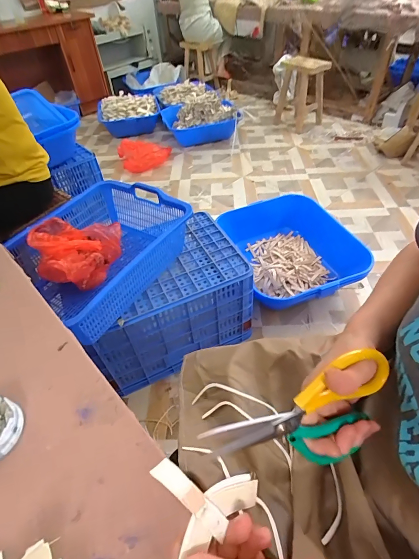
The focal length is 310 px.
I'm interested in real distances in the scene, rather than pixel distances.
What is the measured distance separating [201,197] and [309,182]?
2.372 feet

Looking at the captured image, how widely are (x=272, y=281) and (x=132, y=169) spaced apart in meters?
1.44

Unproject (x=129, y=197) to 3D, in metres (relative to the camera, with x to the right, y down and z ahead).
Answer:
(-0.280, -0.287, 1.085)

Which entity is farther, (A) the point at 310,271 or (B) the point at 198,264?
(A) the point at 310,271

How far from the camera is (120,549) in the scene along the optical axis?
0.941 ft

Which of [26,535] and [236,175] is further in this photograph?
[236,175]

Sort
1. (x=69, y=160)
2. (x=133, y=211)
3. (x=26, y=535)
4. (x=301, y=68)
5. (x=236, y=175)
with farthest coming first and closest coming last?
(x=301, y=68) → (x=236, y=175) → (x=69, y=160) → (x=133, y=211) → (x=26, y=535)

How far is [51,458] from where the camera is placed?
0.34m

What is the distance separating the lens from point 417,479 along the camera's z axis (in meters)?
0.23

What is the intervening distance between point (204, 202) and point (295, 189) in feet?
2.00

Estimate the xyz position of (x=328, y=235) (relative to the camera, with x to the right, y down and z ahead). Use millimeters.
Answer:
(598, -223, 1560)

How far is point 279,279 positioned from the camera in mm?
1322

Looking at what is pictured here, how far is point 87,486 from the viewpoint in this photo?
1.054 feet

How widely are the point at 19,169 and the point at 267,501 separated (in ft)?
3.14

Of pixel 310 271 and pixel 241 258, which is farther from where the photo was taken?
pixel 310 271

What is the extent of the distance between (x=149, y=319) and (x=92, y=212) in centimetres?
45.8

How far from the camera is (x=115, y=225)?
3.158 feet

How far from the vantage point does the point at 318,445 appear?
0.924 ft

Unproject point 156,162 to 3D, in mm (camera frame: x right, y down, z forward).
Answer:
(-396, -867, 2302)

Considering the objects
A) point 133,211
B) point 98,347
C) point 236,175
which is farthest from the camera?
point 236,175

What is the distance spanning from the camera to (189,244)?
1088 millimetres

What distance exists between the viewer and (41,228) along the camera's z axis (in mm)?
938

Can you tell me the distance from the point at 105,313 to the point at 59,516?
519 mm
